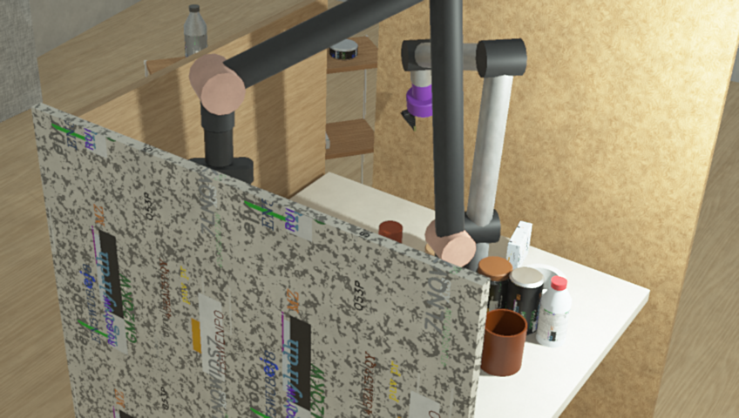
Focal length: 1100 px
Operator: Compute the norm of the vector from the box at x=518, y=245 to the bottle at x=554, y=313.
(A) 0.4 ft (B) 0.8 ft
Robot: (B)
Operator: Camera distance of the bottle at x=554, y=313?
(A) 3.9 ft (B) 2.3 ft (C) 6.7 ft
Robot: (C)
Operator: what is distance between the mug at x=503, y=342 and the can at x=525, y=294
(A) 0.3 ft (B) 0.4 ft
Robot: (B)
